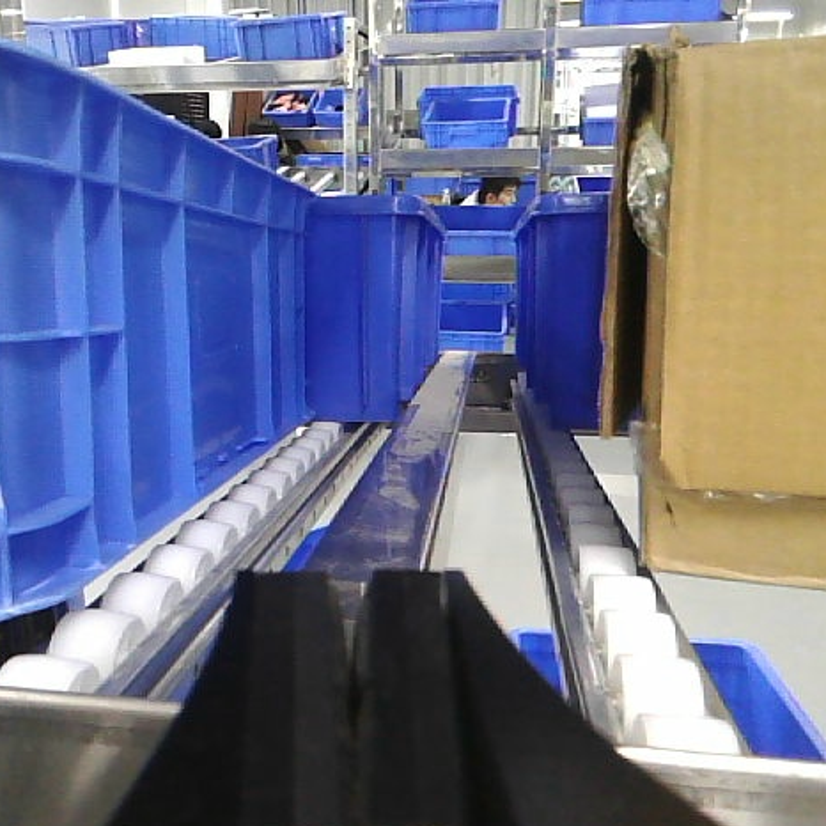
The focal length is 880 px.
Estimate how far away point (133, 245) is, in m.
0.332
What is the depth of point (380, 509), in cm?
41.0
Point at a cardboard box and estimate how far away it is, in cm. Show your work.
Pixel: (773, 282)
Edges: (758, 41), (758, 580)
Apparent size = 580 - 41 = 539 px
Actual size: about 19.1 cm
Depth = focal length * actual size / apparent size = 880 * 19.1 / 539 = 31.2 cm
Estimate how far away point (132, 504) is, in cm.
31.9
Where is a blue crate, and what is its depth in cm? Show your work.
Pixel: (11, 302)
Edges: (46, 59), (46, 605)
Apparent size = 605 - 59 = 546 px
Actual size: about 16.3 cm
Depth = focal length * actual size / apparent size = 880 * 16.3 / 546 = 26.3 cm
